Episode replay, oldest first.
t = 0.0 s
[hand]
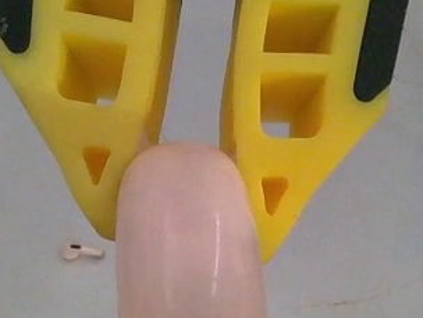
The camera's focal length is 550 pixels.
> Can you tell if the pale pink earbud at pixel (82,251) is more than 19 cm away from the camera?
yes
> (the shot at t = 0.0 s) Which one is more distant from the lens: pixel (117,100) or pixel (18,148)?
My answer is pixel (18,148).
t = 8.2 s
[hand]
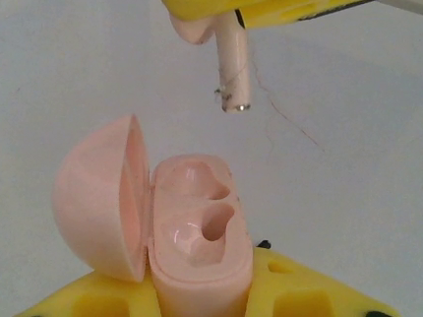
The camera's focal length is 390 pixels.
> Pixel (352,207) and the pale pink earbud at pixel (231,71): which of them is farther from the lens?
Looks like pixel (352,207).
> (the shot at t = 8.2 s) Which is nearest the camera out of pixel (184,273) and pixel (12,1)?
Pixel (184,273) is closer.
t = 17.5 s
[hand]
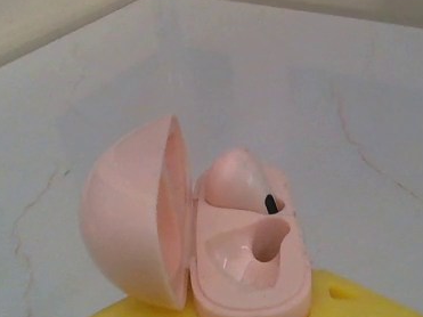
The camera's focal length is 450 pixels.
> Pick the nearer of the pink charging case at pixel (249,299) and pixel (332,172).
That would be the pink charging case at pixel (249,299).
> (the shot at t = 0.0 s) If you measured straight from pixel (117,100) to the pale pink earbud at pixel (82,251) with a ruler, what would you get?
They're about 33.3 cm apart.
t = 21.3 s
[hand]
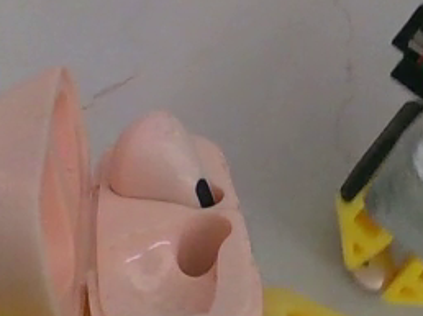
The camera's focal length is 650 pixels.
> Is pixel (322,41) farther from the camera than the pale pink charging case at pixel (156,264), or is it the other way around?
Pixel (322,41) is further away.
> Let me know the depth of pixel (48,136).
Roughly 7.4 cm.
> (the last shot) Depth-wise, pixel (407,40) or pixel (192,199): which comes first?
Pixel (192,199) is nearer.
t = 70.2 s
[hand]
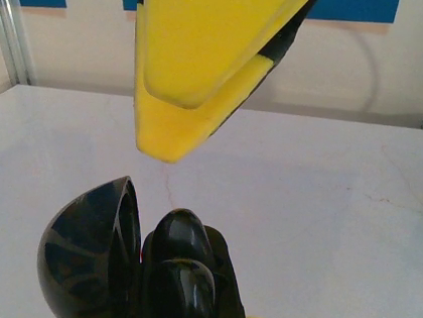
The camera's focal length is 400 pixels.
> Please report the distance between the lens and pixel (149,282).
That's 7.3 cm.
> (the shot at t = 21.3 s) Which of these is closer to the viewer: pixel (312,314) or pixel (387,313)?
The nearer one is pixel (312,314).
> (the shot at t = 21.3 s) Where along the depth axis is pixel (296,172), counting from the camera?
Pixel (296,172) sits about 29.8 cm away.
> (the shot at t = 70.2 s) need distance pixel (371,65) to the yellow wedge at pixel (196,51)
Approximately 58.9 cm.
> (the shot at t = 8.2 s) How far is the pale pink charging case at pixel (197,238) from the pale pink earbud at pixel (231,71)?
That's roughly 3.5 cm.
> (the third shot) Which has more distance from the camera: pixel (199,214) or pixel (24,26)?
That would be pixel (24,26).
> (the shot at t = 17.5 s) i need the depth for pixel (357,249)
Looks like 28.2 cm.
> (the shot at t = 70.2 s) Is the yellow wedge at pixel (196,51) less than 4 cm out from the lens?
no
